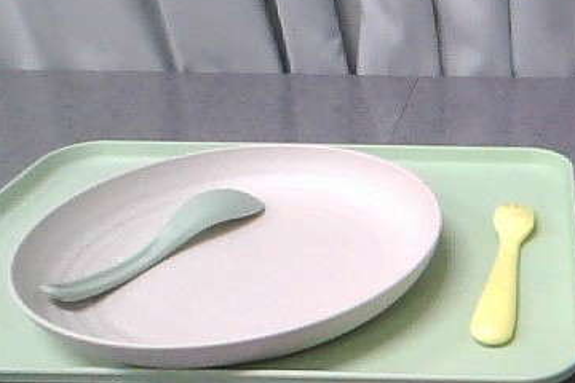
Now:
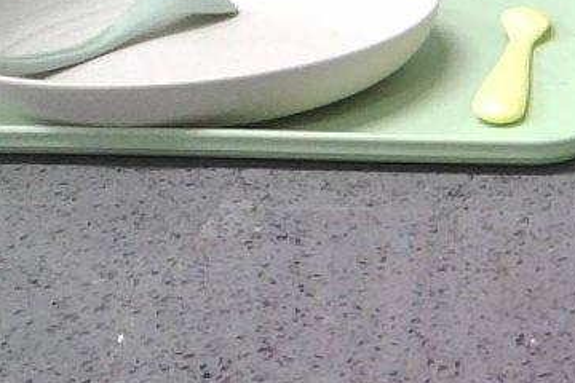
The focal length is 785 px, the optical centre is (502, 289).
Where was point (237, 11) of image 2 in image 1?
[266, 209]
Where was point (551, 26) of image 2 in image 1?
[535, 222]
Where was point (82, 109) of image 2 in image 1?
[150, 359]
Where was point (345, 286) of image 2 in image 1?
out of view
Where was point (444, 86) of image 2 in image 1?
[445, 296]
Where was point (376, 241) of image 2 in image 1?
out of view
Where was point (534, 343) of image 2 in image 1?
out of view
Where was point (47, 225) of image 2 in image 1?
out of view
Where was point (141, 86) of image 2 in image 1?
[200, 345]
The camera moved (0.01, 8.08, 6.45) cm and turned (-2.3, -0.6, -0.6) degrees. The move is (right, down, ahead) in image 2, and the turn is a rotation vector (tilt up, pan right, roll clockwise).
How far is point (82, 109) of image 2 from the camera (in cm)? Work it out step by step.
In image 1: (150, 359)
Lens distortion: small
Corrected for the turn = (150, 359) rotated by (2.3, 0.6, 0.6) degrees = (160, 323)
Disparity in y = 323 - 109 = 214 px
Pixels from centre = 323 - 289 = 34 px
Depth = (focal length · move down - pixels from centre · move ahead) / disparity = (785 · 8.08 - 34 · 6.45) / 214 = (6342.8 - 219.3) / 214 = 6123.5 / 214 = 28.6 cm
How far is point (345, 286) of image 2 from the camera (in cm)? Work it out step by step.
In image 1: out of view, so can't triangulate
Depth by eye ≈ 23.9 cm
